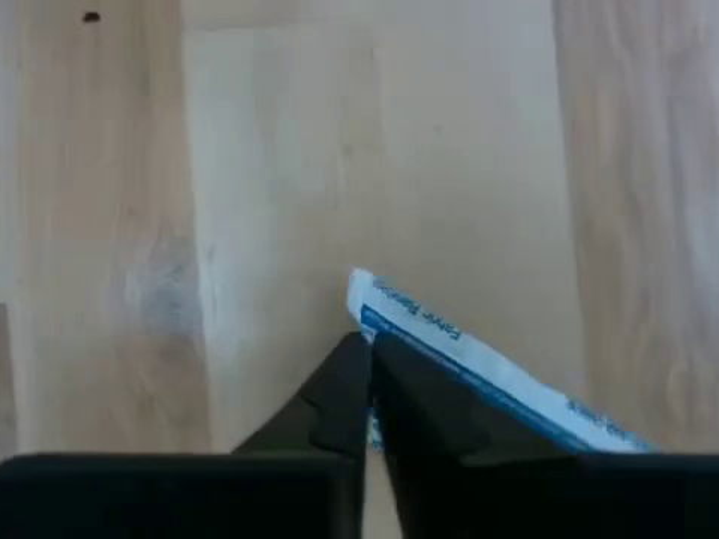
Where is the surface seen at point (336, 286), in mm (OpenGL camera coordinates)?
(-5, -4, -101)

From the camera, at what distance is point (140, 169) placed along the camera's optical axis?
97 mm

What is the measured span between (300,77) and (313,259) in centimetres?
3.8

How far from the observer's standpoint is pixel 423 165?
102 millimetres

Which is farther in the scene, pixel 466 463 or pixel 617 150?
pixel 617 150

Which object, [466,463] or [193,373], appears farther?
[193,373]

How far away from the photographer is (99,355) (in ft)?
0.319

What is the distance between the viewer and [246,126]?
0.099 meters

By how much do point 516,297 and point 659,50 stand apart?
6.1cm

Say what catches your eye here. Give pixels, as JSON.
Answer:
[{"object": "narrow fabric bandage packet", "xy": [490, 376]}]

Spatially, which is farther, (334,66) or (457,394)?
(334,66)

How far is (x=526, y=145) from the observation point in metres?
0.104

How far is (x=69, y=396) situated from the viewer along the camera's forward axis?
0.317 ft

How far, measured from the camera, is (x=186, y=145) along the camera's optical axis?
9.8 centimetres

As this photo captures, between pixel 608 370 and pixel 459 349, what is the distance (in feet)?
0.106

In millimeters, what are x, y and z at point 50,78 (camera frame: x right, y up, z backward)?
(-64, 39, -95)

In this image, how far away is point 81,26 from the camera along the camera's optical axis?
0.314ft
